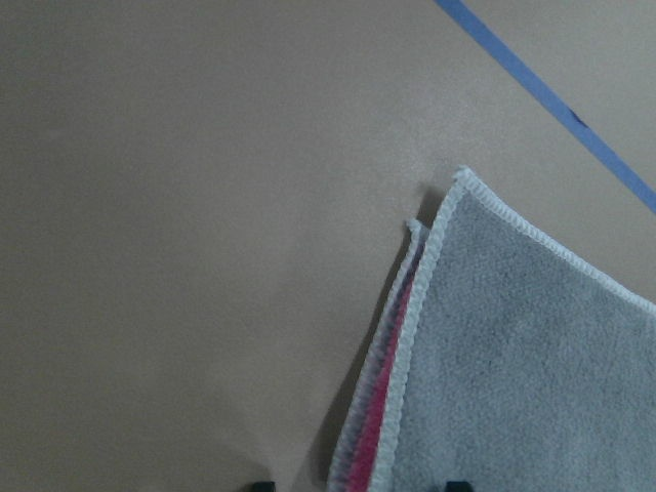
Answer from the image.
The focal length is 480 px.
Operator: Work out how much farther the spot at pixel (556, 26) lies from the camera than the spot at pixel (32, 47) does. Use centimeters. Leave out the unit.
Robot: 8.8
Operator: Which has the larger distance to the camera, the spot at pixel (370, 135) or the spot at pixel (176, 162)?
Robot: spot at pixel (370, 135)
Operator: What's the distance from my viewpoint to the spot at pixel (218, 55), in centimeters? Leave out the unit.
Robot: 15.8
